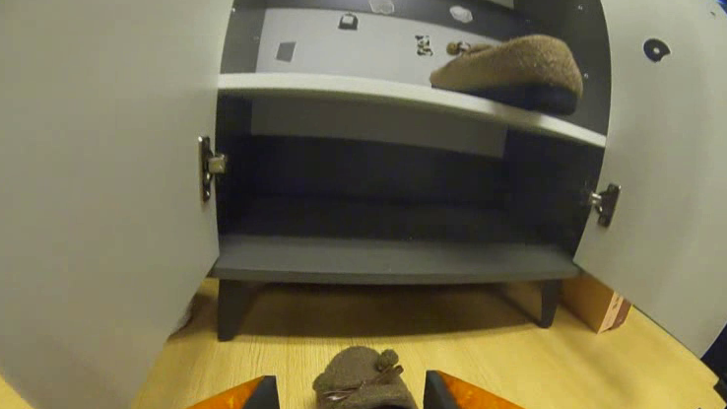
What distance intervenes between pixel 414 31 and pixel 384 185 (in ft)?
1.168

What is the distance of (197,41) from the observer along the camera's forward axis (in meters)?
0.187

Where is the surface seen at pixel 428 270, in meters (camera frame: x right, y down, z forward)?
(0.069, 0.078, 0.321)

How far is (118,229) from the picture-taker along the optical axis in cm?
12.6

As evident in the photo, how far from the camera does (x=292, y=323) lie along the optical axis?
0.384 metres

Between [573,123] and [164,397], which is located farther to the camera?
[573,123]

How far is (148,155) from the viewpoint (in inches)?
6.03

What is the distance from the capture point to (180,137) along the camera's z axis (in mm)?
195

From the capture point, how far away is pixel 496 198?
24.20 inches

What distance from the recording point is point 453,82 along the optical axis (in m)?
0.348

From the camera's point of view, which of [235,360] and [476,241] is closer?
[235,360]

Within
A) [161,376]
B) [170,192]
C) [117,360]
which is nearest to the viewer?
[117,360]

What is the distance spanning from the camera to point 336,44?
516 mm

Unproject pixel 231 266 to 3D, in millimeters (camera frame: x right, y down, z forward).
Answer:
(-131, 68, 288)

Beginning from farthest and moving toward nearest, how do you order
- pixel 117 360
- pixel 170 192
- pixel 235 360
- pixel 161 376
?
pixel 235 360, pixel 161 376, pixel 170 192, pixel 117 360

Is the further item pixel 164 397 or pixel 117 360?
pixel 164 397

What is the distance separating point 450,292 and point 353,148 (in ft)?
1.081

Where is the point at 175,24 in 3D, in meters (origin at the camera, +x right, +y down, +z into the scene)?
(-0.117, -0.138, 0.145)

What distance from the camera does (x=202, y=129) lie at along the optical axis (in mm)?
235

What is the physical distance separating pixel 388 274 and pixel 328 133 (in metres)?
0.325

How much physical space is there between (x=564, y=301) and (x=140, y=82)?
2.190 ft

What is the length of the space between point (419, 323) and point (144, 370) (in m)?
0.364

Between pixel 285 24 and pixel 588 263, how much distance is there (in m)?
0.664
